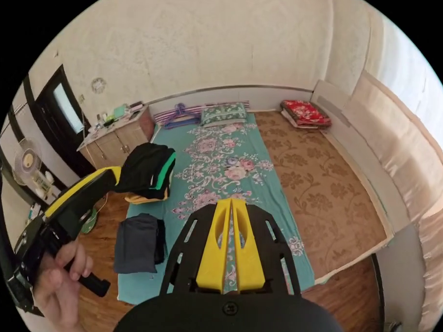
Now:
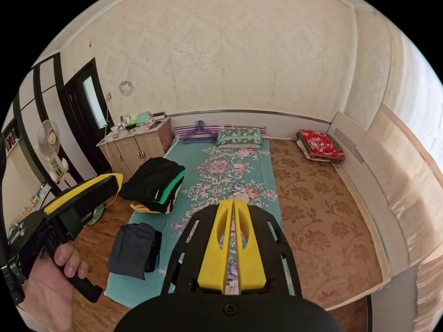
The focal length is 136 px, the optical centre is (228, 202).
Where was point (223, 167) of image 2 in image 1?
[213, 145]
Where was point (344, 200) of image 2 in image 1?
[337, 163]
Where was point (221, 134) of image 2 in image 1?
[204, 113]
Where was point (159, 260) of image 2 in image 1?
[167, 249]
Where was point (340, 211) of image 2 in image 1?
[335, 173]
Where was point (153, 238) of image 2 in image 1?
[156, 227]
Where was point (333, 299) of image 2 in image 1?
[345, 257]
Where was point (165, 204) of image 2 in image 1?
[162, 189]
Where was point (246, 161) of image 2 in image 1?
[235, 136]
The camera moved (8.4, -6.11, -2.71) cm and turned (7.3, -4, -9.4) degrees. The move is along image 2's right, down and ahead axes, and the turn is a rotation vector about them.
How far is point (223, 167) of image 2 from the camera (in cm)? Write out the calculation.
Same point in image 1: (213, 145)
Lens distortion: small
With the camera's turn undone = (213, 145) rotated by (-7.3, 4, 9.4) degrees = (231, 164)
Disparity in x = 231 - 223 = 8 px, too small to triangulate
Depth: about 162.9 cm
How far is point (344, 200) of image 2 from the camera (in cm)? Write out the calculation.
Same point in image 1: (337, 163)
Lens distortion: too large to triangulate
Depth: about 126.7 cm
